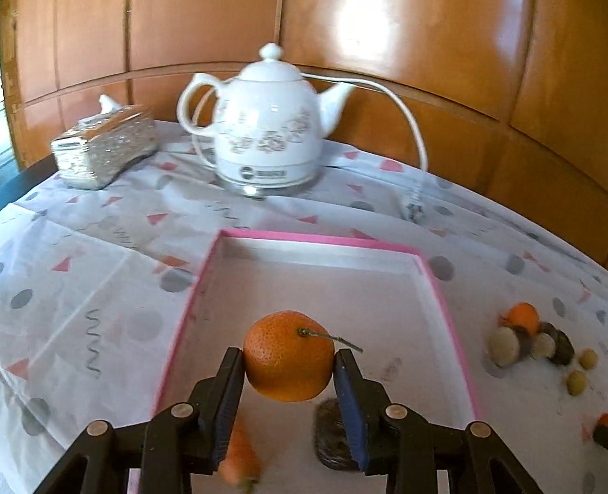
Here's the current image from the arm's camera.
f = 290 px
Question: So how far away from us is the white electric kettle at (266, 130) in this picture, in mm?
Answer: 314 mm

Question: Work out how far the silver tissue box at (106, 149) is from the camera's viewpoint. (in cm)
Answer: 35.4 cm

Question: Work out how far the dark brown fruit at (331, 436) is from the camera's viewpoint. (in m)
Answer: 0.125 m

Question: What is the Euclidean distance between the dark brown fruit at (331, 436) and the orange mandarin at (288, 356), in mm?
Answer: 65 mm

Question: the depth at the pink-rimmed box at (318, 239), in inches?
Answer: 10.1 in

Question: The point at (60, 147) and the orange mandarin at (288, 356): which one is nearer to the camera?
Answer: The orange mandarin at (288, 356)

